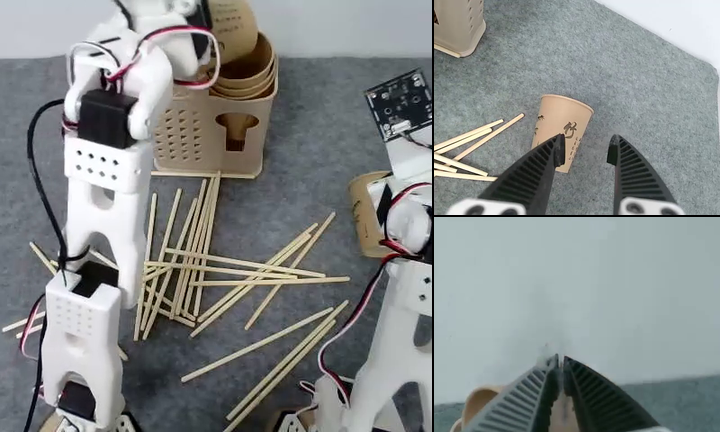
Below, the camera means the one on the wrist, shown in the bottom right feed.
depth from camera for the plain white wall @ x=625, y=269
35.7 cm.
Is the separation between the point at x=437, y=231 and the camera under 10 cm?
No.
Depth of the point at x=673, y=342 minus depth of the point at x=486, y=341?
12.8 cm.
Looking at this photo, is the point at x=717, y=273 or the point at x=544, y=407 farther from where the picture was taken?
The point at x=717, y=273.
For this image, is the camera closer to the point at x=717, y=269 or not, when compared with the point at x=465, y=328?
No.
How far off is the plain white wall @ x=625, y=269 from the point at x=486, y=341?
22.1 cm.
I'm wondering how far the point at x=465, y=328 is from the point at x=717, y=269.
38.8 cm.
